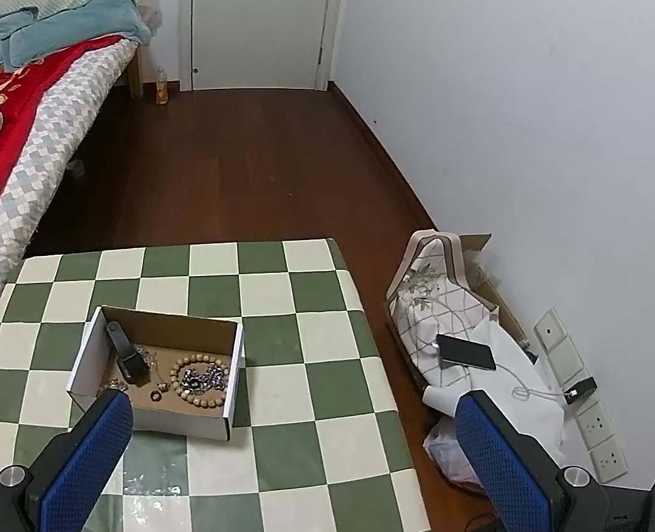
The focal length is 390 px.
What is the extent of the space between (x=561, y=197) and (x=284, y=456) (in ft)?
2.592

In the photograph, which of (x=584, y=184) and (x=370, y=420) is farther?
(x=584, y=184)

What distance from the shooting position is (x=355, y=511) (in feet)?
1.163

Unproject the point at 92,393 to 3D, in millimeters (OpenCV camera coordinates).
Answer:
(-268, 146, 372)

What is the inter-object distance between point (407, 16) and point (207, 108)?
3.834 ft

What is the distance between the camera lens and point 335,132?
1.906 metres

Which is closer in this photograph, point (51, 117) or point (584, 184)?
point (584, 184)

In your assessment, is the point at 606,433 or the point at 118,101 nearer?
the point at 606,433

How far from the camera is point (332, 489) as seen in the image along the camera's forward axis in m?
0.369

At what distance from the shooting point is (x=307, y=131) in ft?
6.112

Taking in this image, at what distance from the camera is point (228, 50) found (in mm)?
1970

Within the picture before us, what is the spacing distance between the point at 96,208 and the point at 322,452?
1.255 m

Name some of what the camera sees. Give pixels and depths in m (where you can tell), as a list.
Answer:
- wooden bead bracelet (200, 377)
- shallow white cardboard box (169, 415): 0.338 m
- green-and-white checkered table (295, 458): 0.388 m
- phone (468, 352): 0.821 m

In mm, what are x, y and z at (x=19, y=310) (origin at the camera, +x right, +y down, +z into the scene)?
(-449, 61, 437)

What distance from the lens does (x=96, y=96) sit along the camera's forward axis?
104.1cm

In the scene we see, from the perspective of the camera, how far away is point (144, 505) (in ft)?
1.030

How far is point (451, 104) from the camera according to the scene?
1153mm

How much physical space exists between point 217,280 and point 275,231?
76.1cm
